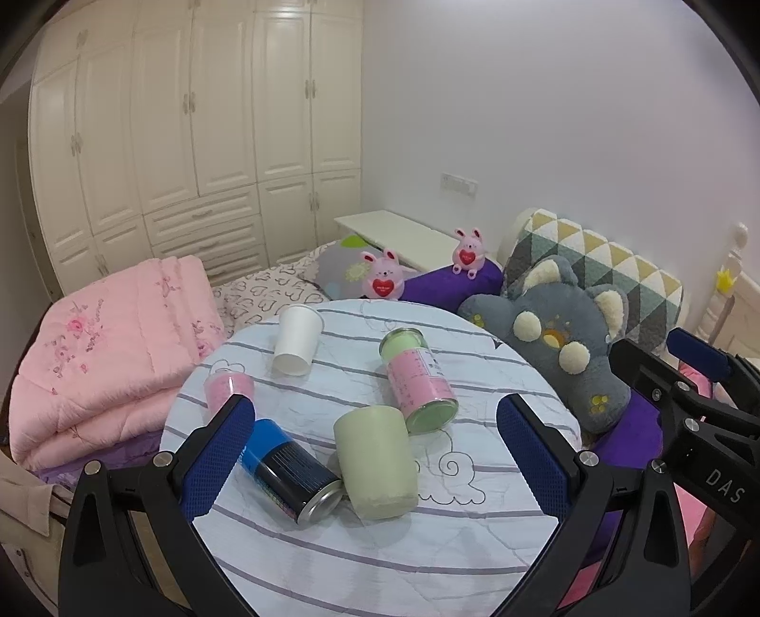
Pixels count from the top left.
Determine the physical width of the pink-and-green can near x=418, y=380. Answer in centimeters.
6.3
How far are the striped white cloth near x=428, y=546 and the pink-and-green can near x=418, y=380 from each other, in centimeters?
18.8
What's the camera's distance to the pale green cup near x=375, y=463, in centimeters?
23.9
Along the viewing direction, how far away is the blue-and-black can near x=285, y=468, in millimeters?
234
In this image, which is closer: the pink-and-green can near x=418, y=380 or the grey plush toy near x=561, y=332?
pink-and-green can
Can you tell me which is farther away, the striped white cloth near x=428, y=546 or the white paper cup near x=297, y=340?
white paper cup
